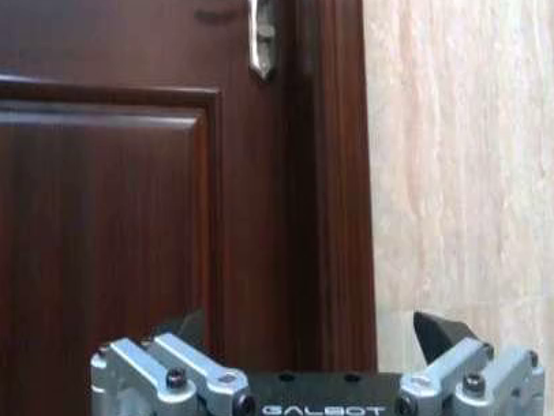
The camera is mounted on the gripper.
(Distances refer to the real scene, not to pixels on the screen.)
[INFO] spatial distance pixel [225, 116] to pixel [131, 285]: 0.236 meters
[INFO] depth to pixel [167, 179]: 0.671 meters
[INFO] camera-to-pixel [229, 238] distance: 0.696 meters
[INFO] pixel [265, 345] minus pixel [206, 400] depth: 0.567 meters
[INFO] pixel [131, 285] observed depth: 0.650 meters
[INFO] pixel [194, 254] depth from viewpoint: 0.679 meters
